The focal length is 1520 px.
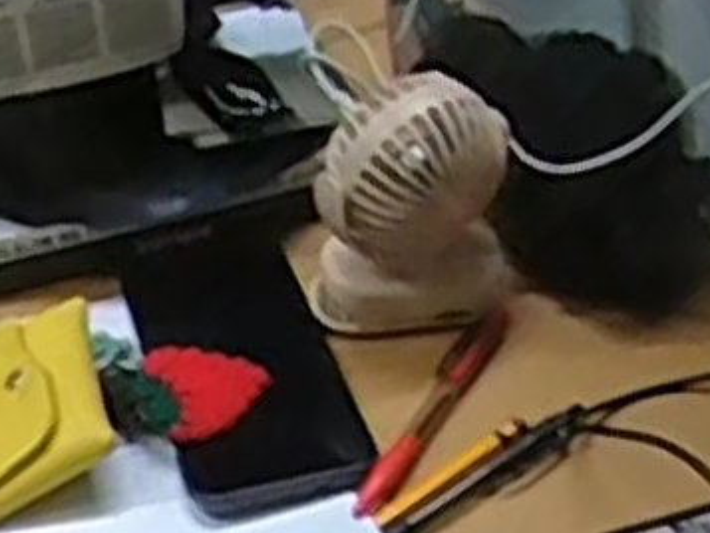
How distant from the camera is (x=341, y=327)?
651 millimetres

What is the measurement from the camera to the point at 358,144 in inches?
23.90

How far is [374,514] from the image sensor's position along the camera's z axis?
56.7 cm

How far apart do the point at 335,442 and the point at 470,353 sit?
9.1 cm

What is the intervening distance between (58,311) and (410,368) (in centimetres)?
14.8

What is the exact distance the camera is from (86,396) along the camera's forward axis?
0.59m

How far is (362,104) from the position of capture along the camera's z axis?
24.37 inches

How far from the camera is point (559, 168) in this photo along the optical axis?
62.8 cm

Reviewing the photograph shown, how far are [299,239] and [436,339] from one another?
88 millimetres

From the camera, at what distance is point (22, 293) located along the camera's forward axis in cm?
67.7

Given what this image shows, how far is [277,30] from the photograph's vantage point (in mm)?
773

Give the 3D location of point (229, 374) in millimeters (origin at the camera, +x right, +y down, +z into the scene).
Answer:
(-50, 43, 607)

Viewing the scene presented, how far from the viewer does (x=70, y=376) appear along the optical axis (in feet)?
1.95

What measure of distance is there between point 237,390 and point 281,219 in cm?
14.3

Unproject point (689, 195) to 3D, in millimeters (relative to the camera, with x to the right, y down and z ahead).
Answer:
(143, -30, 664)

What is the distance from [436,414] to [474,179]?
96 millimetres

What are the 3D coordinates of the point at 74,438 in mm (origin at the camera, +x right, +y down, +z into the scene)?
(-106, 65, 569)
